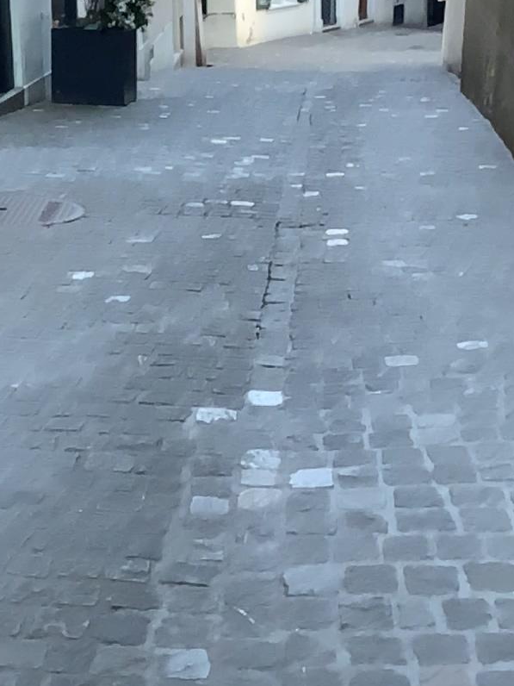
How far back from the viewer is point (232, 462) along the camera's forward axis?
3259 mm

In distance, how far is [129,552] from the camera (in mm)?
2782

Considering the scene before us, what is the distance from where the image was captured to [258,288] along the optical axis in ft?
15.6

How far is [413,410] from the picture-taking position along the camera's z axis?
357 centimetres

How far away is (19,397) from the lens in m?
3.63

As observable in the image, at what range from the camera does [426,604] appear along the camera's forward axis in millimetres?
2581
